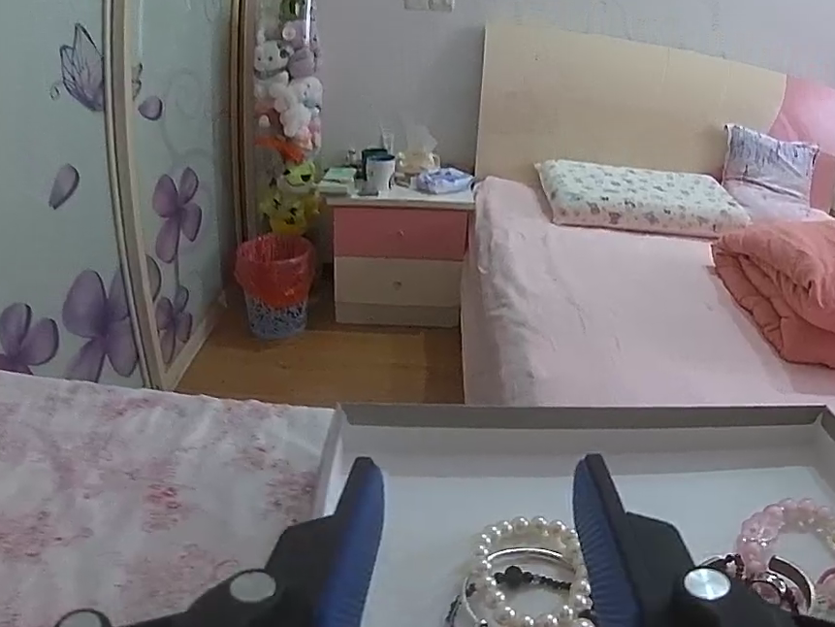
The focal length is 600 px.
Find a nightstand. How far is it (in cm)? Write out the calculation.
Pixel: (398, 245)
Opposite edges: (395, 324), (400, 186)
Apparent size = √((400 - 395)² + (324 - 186)²) = 138 px
True size ≈ 45.9 cm
Distance = focal length × true size / apparent size = 600 × 45.9 / 138 = 199.6 cm
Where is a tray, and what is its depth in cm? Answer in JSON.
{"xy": [463, 468], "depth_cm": 33.2}
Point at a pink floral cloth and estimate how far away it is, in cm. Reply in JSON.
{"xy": [5, 503], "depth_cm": 25.2}
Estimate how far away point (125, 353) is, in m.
1.340
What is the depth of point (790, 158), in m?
1.968
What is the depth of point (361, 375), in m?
1.750
